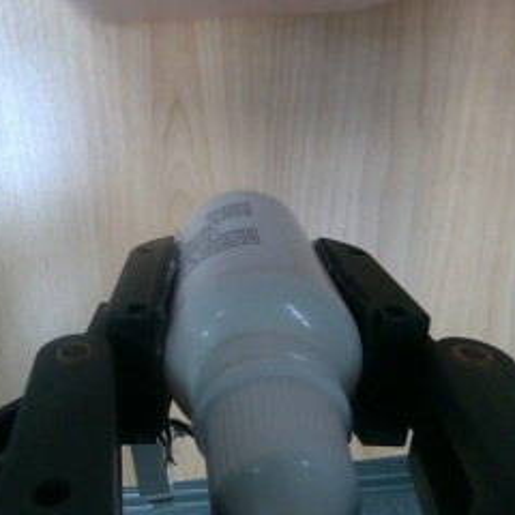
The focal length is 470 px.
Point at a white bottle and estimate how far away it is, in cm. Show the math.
Position in the image: (265, 340)
Endpoints: (166, 352), (359, 352)
Span in pixels = 359 - 166 = 193 px
Real span ~ 3.1 cm
Depth = focal length * real span / span in pixels = 470 * 3.1 / 193 = 7.5 cm
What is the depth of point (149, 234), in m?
0.253
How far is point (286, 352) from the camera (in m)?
0.067
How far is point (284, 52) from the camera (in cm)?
22.7
